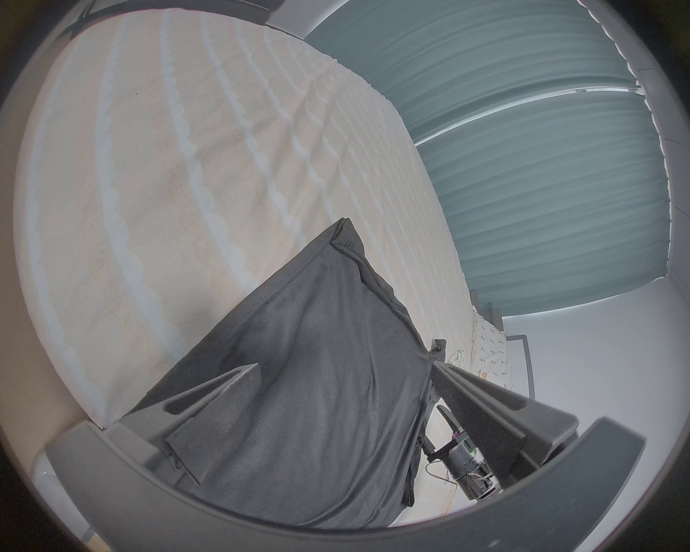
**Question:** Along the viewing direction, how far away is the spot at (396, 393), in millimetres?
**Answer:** About 289 mm.

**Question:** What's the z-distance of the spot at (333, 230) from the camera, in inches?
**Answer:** About 9.5 in.

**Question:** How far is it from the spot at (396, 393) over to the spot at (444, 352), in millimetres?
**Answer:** About 279 mm.

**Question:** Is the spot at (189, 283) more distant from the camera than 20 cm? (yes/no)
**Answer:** No.

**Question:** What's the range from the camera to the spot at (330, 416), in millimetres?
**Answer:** About 181 mm.

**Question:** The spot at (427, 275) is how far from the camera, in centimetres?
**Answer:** About 52.5 cm.

